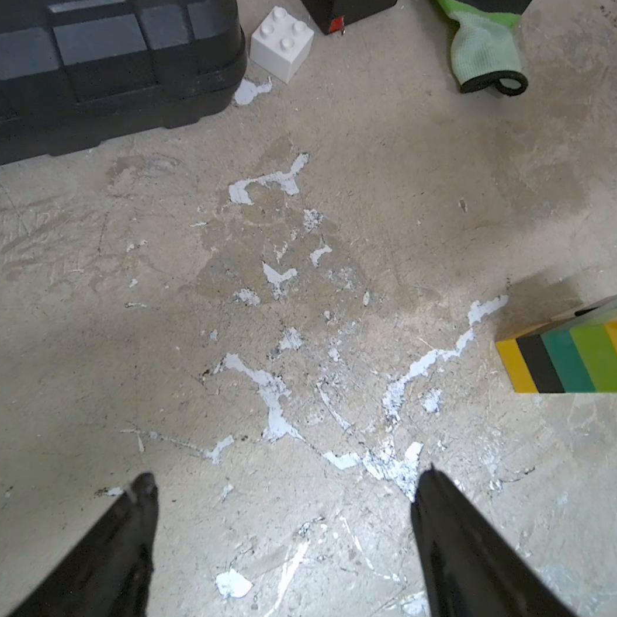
straight-line distance the white brick at (281, 51) to the part-built giraffe at (589, 362) = 0.246 m
true width of the white brick at (281, 51) = 0.036 m
the white brick at (281, 51) depth from viewpoint = 0.262 m
